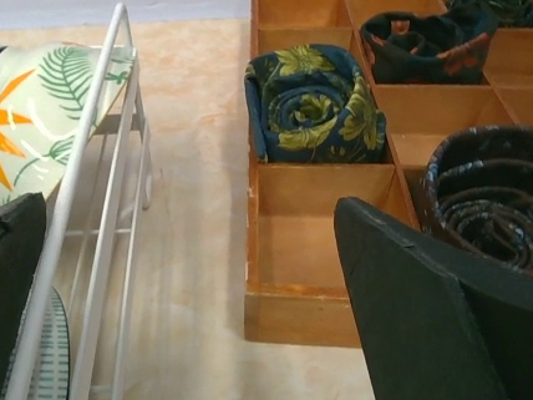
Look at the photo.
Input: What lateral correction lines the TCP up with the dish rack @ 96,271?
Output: left by 3 centimeters
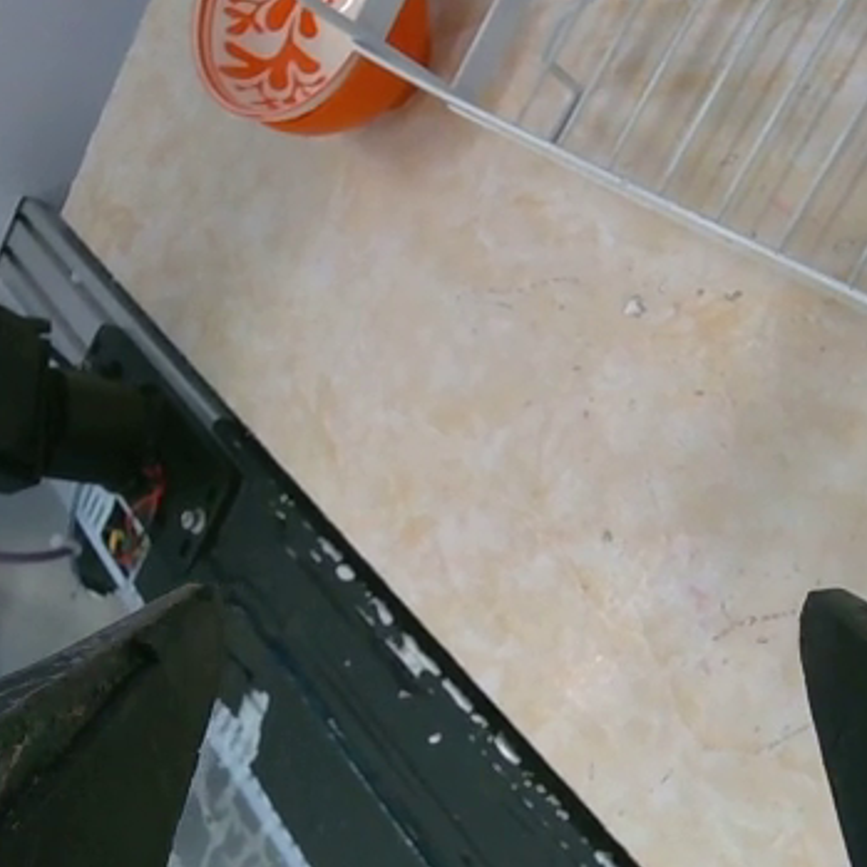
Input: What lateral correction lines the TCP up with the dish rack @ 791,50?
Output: right by 10 centimeters
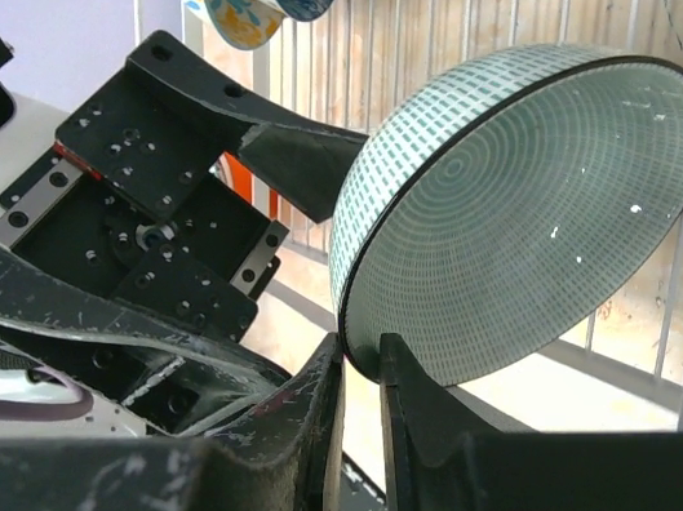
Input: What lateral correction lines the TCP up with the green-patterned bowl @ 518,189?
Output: right by 5 centimeters
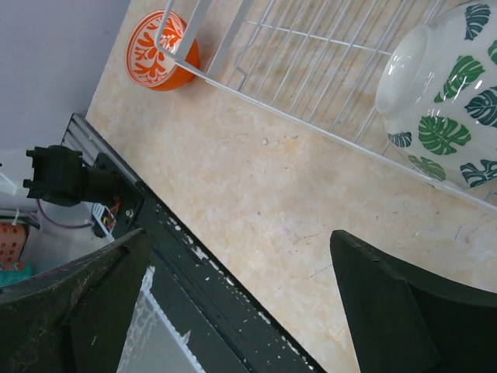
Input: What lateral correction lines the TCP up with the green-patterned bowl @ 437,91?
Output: right by 10 centimeters
